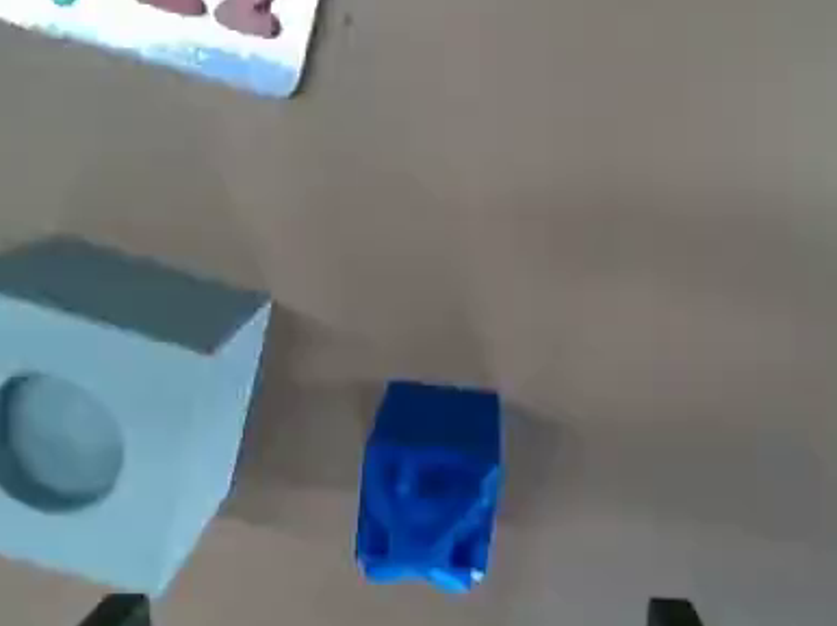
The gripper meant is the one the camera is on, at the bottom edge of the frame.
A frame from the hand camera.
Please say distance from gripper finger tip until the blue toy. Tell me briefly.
Approximately 11.9 cm.
